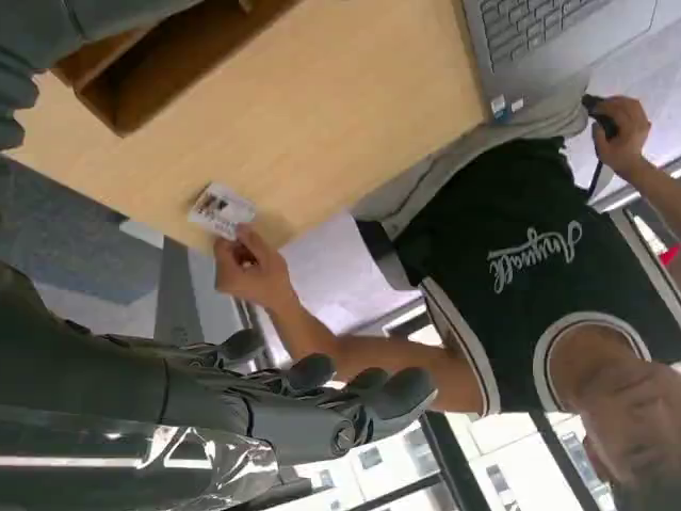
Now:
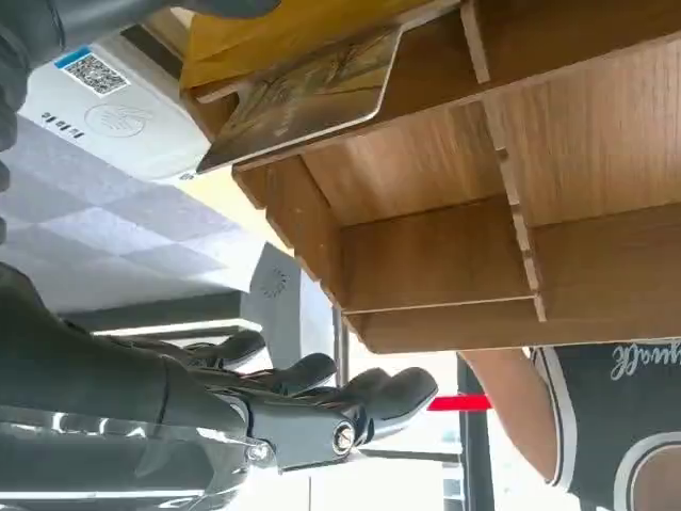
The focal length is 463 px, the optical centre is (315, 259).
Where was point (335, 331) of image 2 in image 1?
hidden
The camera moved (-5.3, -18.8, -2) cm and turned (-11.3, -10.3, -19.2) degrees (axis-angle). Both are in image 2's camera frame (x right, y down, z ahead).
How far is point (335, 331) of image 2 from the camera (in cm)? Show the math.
Same point in image 1: hidden, so can't triangulate
Estimated depth ≈ 161.8 cm
